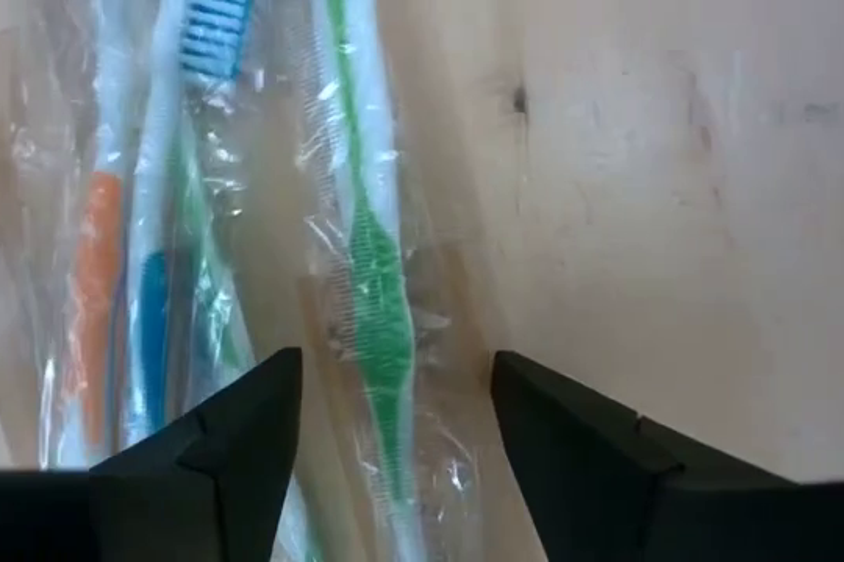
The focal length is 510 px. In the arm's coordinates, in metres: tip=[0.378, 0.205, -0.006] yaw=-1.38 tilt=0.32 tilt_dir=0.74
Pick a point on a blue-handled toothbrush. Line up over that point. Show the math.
Blue-handled toothbrush: at (157, 337)
Where the gripper would land: (401, 368)
Offset right in the picture ≈ -0.054 m
Offset up in the picture ≈ 0.006 m
Picture right, in the arm's axes = (cos(yaw), sin(yaw)) = (cos(-1.38), sin(-1.38)) = (0.190, -0.982)
Picture up, in the arm's axes = (-sin(yaw), cos(yaw)) = (0.982, 0.190)
Move = offset right · picture right + offset up · picture up = -0.054 · (0.190, -0.982) + 0.006 · (0.982, 0.190) = (-0.004, 0.054) m
Goal = tip + move = (0.378, 0.205) + (-0.004, 0.054) = (0.374, 0.259) m
Length of the move = √((-0.004)² + 0.054²) = 0.054 m
Lined up before moving (within 0.02 m)? 0.054 ≥ 0.02, so no
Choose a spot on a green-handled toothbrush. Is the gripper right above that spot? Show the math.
Green-handled toothbrush: at (375, 297)
Where the gripper would land: (401, 368)
Offset right in the picture ≈ -0.005 m
Offset up in the picture ≈ 0.016 m
Picture right, in the arm's axes = (cos(yaw), sin(yaw)) = (cos(-1.38), sin(-1.38)) = (0.190, -0.982)
Picture up, in the arm's axes = (-sin(yaw), cos(yaw)) = (0.982, 0.190)
Move = offset right · picture right + offset up · picture up = -0.005 · (0.190, -0.982) + 0.016 · (0.982, 0.190) = (0.015, 0.008) m
Goal = tip + move = (0.378, 0.205) + (0.015, 0.008) = (0.393, 0.213) m
Length of the move = √(0.015² + 0.008²) = 0.017 m
Lined up (within 0.02 m)? 0.017 < 0.02, so yes
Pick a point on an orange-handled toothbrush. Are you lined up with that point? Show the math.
Orange-handled toothbrush: at (94, 297)
Where the gripper would land: (401, 368)
Offset right in the picture ≈ -0.070 m
Offset up in the picture ≈ 0.014 m
Picture right, in the arm's axes = (cos(yaw), sin(yaw)) = (cos(-1.38), sin(-1.38)) = (0.190, -0.982)
Picture up, in the arm's axes = (-sin(yaw), cos(yaw)) = (0.982, 0.190)
Move = offset right · picture right + offset up · picture up = -0.070 · (0.190, -0.982) + 0.014 · (0.982, 0.190) = (0.000, 0.071) m
Goal = tip + move = (0.378, 0.205) + (0.000, 0.071) = (0.378, 0.276) m
Length of the move = √(0.000² + 0.071²) = 0.071 m
Lined up (within 0.02 m)? 0.071 ≥ 0.02, so no
